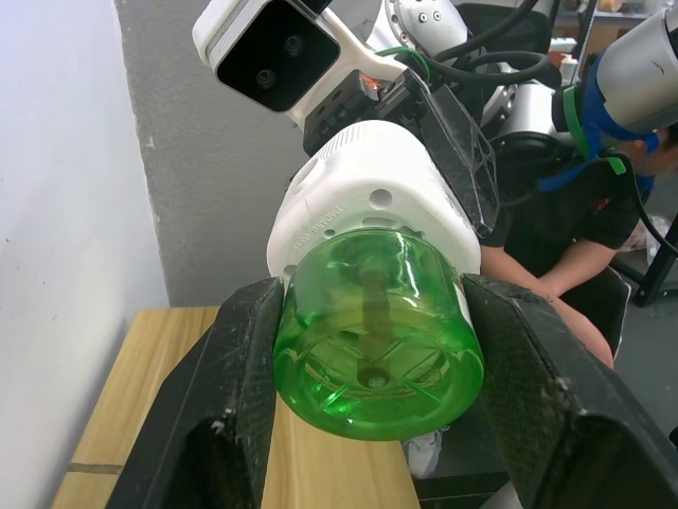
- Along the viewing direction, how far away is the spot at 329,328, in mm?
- 80 millimetres
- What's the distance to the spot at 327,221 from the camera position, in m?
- 0.104 metres
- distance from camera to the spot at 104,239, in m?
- 0.506 metres
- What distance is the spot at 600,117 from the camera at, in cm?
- 25.7 centimetres
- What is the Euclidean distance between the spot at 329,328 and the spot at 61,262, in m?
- 0.419 metres
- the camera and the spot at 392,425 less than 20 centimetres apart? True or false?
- true
